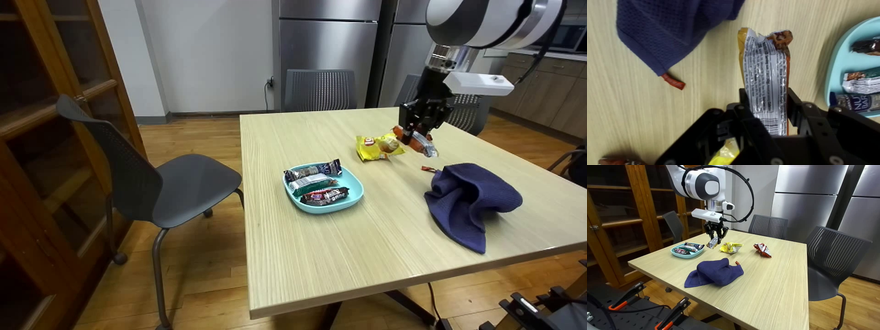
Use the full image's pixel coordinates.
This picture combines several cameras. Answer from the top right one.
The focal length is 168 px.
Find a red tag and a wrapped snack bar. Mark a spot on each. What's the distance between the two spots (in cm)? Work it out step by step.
Red tag: pixel (675, 83), depth ≈ 28.2 cm
Wrapped snack bar: pixel (765, 68), depth ≈ 14.3 cm
Gap across the image ≈ 12.7 cm
Depth gap = 28.2 − 14.3 = 13.9 cm
Straight-line distance = √(gap across the image² + depth gap²) = √(12.7² + 13.9²) = 18.8 cm
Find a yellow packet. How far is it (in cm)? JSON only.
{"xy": [724, 157], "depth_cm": 27.0}
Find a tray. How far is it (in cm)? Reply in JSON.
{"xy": [835, 61], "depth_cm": 26.7}
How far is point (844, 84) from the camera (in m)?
0.304
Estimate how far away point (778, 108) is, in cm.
15.2
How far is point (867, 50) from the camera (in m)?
0.271
